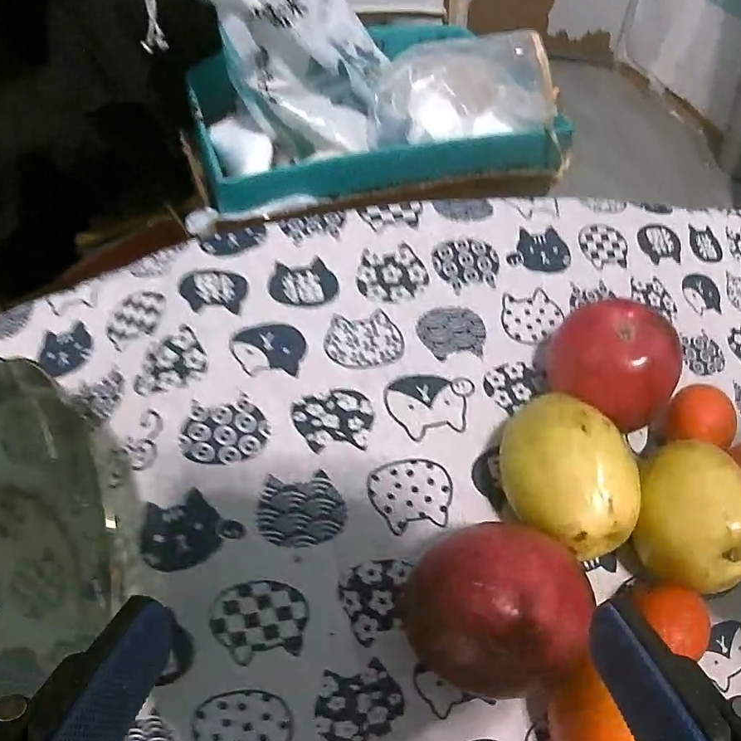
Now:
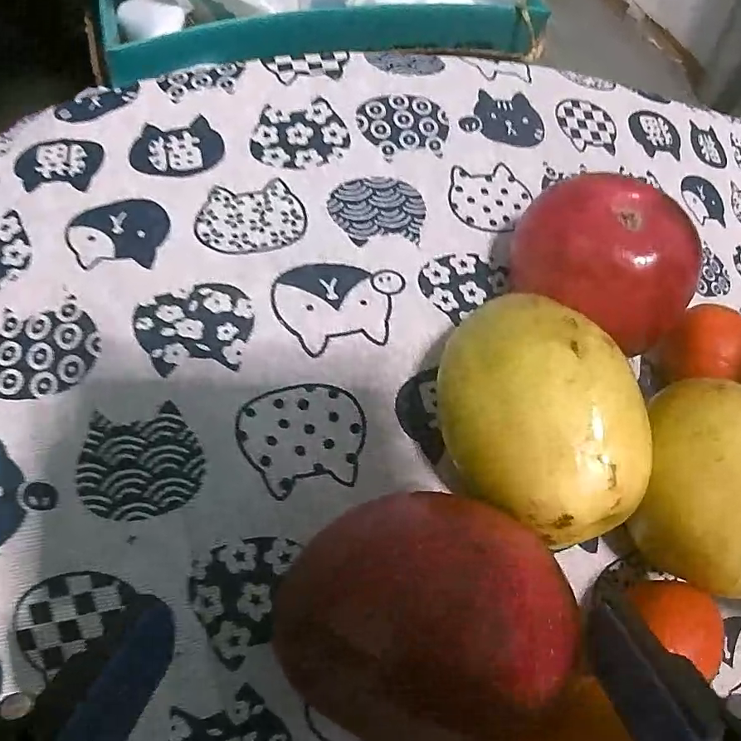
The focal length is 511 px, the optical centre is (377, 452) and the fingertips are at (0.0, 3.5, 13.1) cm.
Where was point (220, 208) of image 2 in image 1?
[341, 333]
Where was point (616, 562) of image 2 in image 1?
[631, 579]
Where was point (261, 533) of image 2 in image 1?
[385, 557]
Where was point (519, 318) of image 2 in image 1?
[550, 411]
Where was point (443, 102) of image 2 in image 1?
[493, 242]
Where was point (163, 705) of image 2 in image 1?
[319, 669]
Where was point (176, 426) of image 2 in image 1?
[326, 486]
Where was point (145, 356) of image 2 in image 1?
[302, 439]
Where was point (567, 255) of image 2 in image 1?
[583, 362]
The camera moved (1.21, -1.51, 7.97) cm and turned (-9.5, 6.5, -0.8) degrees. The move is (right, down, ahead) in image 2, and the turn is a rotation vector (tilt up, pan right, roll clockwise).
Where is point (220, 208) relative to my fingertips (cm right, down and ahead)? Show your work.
Same point in image 1: (341, 333)
Lens distortion: too large to triangulate
Depth ≈ 17.0 cm
Right of the camera ≈ -5.9 cm
Down from the camera ≈ -9.2 cm
Offset = (right, down, depth) - fingertips = (-5.9, -9.2, 17.0) - (0.0, 3.5, 13.1) = (-5.9, -12.7, 3.9) cm
Between the fingers? no
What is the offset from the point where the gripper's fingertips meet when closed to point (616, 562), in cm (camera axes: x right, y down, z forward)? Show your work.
Same point in image 1: (631, 579)
Lens distortion: too large to triangulate
Depth ≈ 17.2 cm
Right of the camera ≈ 8.9 cm
Down from the camera ≈ 4.1 cm
Offset = (right, down, depth) - fingertips = (8.9, 4.1, 17.2) - (0.0, 3.5, 13.1) = (8.9, 0.6, 4.1) cm
Between the fingers? no
